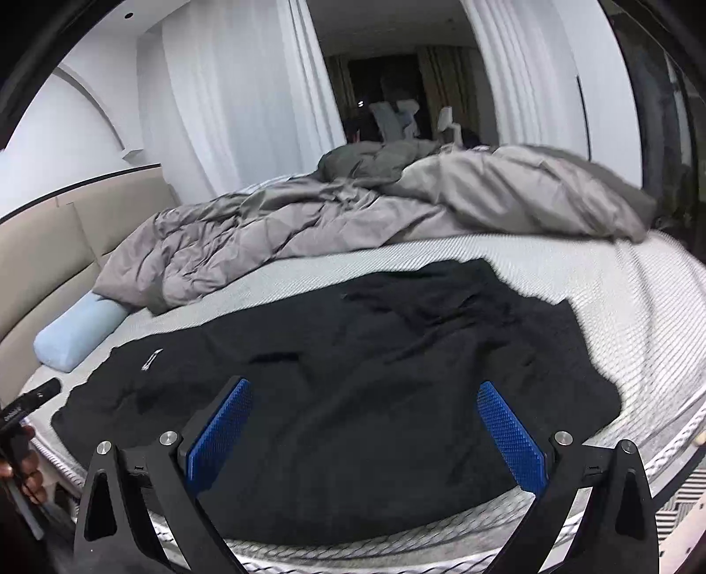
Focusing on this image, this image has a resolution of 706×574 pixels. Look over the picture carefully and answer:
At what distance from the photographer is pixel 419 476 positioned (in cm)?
15.2

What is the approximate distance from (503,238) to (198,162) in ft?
7.266

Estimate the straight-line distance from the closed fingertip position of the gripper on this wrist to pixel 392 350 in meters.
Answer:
0.163

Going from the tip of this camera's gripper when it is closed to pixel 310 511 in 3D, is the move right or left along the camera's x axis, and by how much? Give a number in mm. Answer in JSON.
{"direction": "left", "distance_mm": 37}

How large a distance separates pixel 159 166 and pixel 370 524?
2.686 m

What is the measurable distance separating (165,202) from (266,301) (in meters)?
2.011

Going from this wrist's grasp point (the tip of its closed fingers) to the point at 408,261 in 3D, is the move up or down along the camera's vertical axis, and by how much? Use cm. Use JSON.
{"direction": "up", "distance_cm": 12.1}

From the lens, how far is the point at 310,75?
1.381 meters

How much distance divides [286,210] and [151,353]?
59.7cm

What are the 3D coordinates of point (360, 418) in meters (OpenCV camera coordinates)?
(-0.002, 0.096, 0.209)

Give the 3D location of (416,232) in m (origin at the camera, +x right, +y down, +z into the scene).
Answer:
(0.139, -0.178, 0.685)

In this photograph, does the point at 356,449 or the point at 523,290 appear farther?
the point at 523,290

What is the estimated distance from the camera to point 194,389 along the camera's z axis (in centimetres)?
26.5

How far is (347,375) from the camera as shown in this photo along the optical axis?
24.7 centimetres

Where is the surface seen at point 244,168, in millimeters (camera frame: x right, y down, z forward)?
(-900, -1006, 1751)

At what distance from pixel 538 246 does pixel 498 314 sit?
0.336 meters

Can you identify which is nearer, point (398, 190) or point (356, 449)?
point (356, 449)

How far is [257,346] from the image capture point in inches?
14.79

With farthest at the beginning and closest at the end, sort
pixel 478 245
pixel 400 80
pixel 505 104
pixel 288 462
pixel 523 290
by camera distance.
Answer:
pixel 400 80, pixel 505 104, pixel 478 245, pixel 523 290, pixel 288 462

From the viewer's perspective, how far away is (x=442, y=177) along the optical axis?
0.629m

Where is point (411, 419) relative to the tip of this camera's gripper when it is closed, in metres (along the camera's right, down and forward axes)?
(0.037, 0.057, 0.068)

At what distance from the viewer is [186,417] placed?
9.60 inches

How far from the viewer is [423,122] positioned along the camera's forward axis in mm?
3451

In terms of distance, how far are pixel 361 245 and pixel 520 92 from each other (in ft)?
6.174

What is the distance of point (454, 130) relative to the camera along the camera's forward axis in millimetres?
2269

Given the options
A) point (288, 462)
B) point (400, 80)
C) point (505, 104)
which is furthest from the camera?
point (400, 80)

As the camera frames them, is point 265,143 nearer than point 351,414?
No
